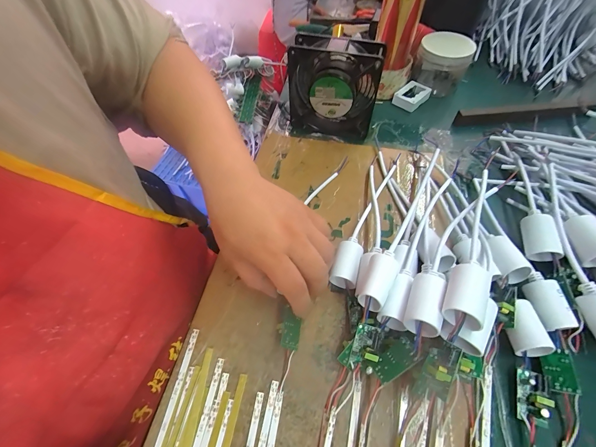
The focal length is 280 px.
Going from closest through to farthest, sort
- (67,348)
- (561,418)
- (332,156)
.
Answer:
(67,348) < (561,418) < (332,156)

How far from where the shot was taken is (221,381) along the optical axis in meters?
0.25

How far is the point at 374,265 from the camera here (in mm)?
250

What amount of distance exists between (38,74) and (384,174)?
0.34 m

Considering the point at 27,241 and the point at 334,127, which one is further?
the point at 334,127

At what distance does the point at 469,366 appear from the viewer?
0.748 ft

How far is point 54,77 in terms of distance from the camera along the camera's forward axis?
0.19m

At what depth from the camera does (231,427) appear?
0.23m

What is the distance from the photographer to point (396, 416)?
0.771ft

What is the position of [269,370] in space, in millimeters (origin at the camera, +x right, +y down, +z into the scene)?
(-26, 133, 254)

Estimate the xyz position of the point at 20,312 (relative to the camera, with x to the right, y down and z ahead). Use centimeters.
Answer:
(-17.9, 5.7, 18.0)

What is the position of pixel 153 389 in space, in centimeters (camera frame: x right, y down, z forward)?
(-12.8, 14.7, 24.8)

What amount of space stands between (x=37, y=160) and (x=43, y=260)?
64mm

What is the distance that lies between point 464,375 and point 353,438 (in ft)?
0.34

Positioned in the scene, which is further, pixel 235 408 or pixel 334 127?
pixel 334 127

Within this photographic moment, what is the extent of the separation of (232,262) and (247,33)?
6.370ft

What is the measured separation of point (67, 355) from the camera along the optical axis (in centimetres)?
19.8

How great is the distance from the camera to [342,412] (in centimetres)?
23.5

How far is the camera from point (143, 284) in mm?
240

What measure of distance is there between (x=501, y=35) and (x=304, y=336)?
62.6cm

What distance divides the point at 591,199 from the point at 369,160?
24.2 centimetres

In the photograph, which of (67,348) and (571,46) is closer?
(67,348)

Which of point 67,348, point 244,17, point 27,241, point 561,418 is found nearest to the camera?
point 27,241
